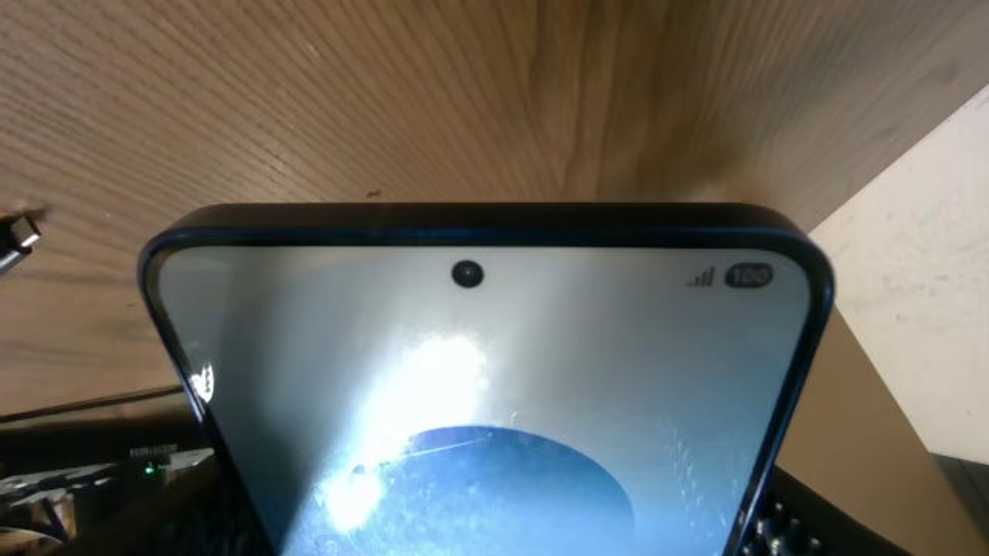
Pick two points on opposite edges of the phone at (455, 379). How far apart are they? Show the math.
True span ≈ 7.7 cm
Edges: (183, 379), (802, 379)
Apparent span = 802 - 183 = 619 px
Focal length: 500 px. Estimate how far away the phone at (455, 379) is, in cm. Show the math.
Depth = focal length × true span / apparent span = 500 × 7.7 / 619 = 6.2 cm
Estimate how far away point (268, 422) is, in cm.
6.7
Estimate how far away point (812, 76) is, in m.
0.27
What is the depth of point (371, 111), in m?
0.17
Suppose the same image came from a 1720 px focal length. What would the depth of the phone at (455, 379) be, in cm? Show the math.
Depth = focal length × true span / apparent span = 1720 × 7.7 / 619 = 21.4 cm
